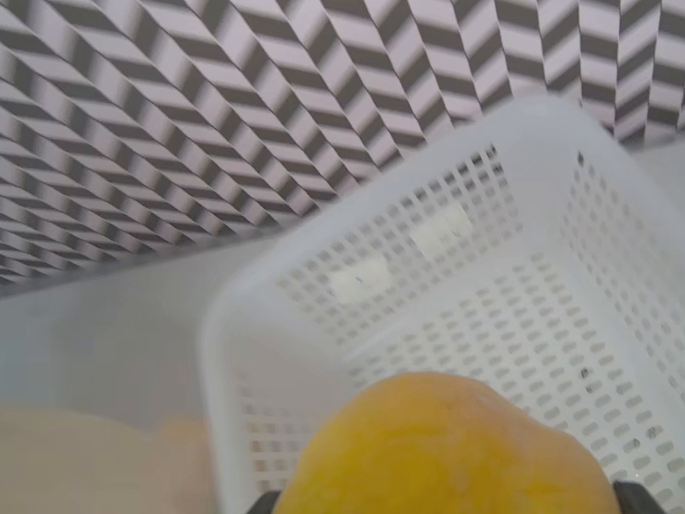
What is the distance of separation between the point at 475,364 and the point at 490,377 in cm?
1.3

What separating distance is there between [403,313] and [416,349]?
1.09 inches

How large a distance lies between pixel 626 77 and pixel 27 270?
605mm

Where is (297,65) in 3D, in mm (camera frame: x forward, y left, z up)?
(308, 26, 116)

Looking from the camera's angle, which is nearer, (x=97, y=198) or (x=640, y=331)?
(x=640, y=331)

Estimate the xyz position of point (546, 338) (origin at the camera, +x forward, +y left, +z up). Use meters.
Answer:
(0.317, -0.144, -0.053)

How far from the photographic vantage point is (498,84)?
0.993ft

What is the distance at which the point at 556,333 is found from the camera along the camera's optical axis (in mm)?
315

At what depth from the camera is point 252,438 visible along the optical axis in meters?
0.290

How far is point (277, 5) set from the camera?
271 millimetres

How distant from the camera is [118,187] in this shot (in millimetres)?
446

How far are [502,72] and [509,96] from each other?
2.1cm

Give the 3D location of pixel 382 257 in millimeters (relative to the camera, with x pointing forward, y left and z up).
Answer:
(326, -31, 0)

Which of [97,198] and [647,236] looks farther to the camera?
[97,198]

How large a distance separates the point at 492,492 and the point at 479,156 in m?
0.233

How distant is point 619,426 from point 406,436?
26.8 cm

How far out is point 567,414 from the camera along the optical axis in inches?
11.49

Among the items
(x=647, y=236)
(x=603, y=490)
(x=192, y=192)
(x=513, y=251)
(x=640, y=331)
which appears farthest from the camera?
(x=192, y=192)

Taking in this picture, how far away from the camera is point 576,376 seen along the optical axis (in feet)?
0.981

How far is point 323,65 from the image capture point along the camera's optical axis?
12.04 inches

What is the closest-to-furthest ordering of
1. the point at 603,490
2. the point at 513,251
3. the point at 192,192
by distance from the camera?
1. the point at 603,490
2. the point at 513,251
3. the point at 192,192

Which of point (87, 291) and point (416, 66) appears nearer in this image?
point (416, 66)

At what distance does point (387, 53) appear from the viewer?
0.292 metres
